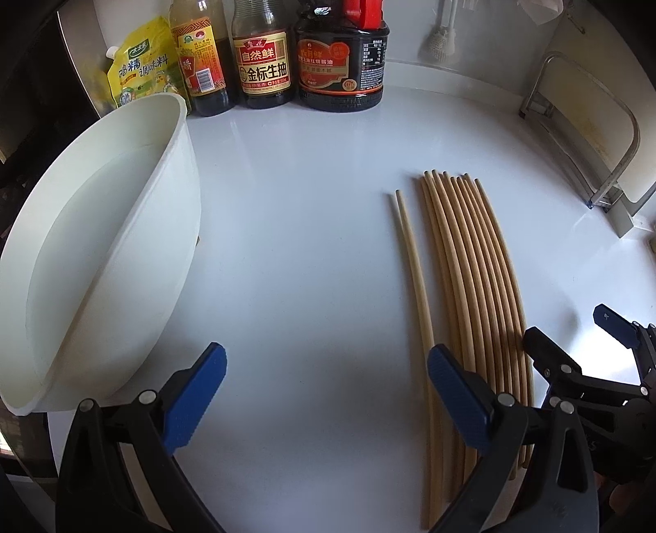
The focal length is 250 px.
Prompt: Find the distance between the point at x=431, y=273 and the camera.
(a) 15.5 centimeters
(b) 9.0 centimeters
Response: (a) 15.5 centimeters

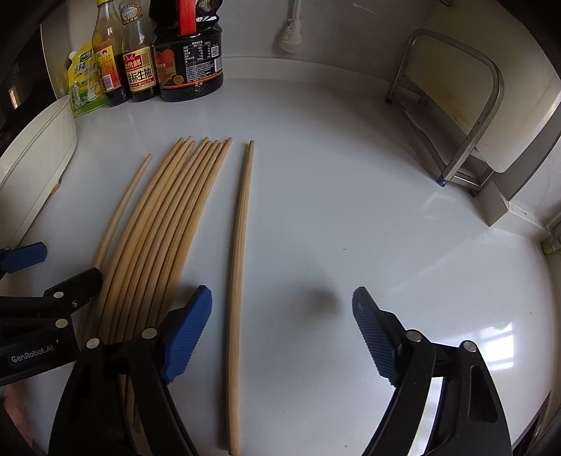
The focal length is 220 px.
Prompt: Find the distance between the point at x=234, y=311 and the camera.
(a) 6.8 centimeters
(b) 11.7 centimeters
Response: (b) 11.7 centimeters

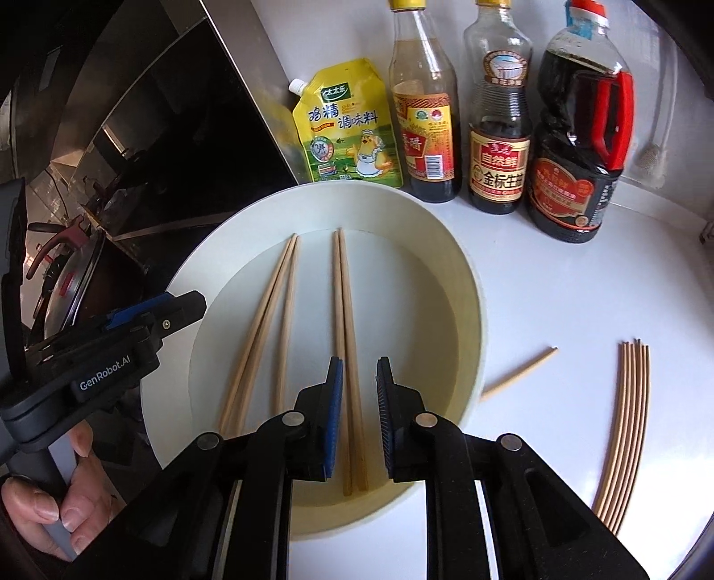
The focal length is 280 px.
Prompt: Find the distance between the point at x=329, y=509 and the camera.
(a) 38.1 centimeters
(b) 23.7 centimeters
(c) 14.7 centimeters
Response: (c) 14.7 centimeters

